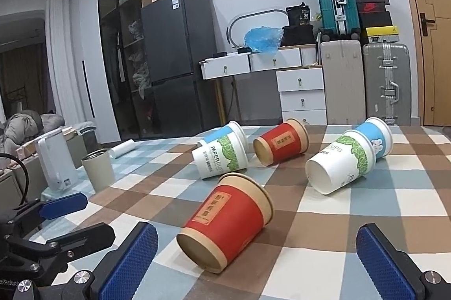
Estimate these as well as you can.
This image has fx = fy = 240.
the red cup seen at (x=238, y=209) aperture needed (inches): 2.3
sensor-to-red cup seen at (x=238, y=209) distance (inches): 8.8
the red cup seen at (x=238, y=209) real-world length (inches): 4.0
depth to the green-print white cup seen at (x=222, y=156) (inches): 15.8
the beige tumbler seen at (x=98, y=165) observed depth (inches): 21.5
